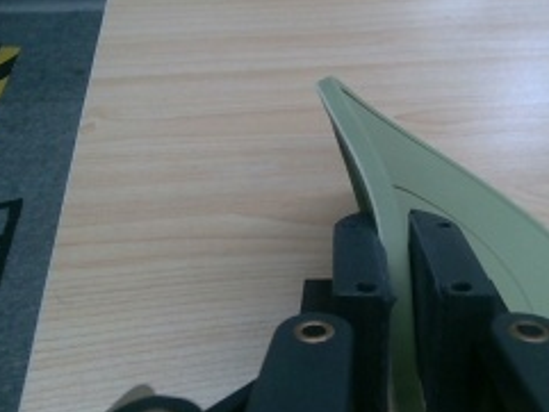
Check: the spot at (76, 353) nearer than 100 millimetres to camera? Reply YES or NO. NO
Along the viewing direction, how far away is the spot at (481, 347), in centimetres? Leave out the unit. 7.1
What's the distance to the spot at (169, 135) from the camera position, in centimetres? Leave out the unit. 25.6
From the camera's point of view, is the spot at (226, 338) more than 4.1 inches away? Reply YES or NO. YES
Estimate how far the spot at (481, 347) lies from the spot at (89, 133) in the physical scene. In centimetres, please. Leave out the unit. 23.1
